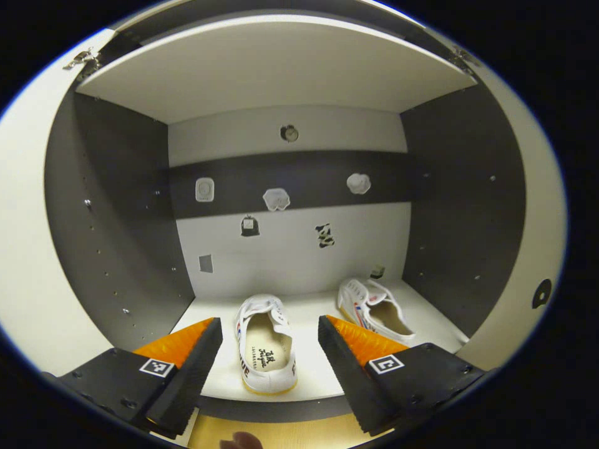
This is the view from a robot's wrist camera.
nearer the camera, the shoe cabinet seen at column 129, row 249 or the surface at column 363, row 294 - The shoe cabinet seen at column 129, row 249
real distance the surface at column 363, row 294 to the shoe cabinet seen at column 129, row 249 - 13.6 inches
spatial distance the surface at column 245, row 146 to the surface at column 328, row 297 - 14.7 inches
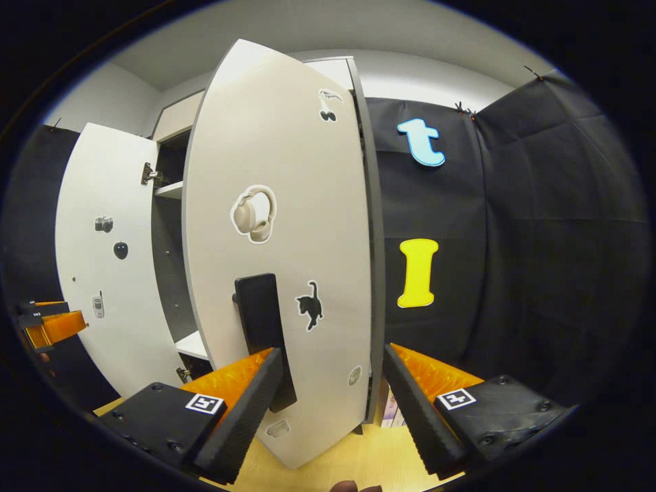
real distance the surface at column 436, row 182 to the surface at column 149, row 226 - 41.4 inches
spatial distance the surface at column 372, row 162 to the surface at column 426, row 333 - 36.4 inches
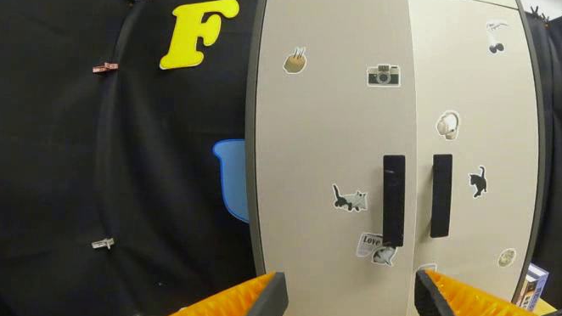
real distance the surface at column 471, row 43 to the surface at column 154, row 129 - 36.7 inches
spatial distance the surface at column 305, row 144 to the surface at column 413, row 143 - 5.7 inches
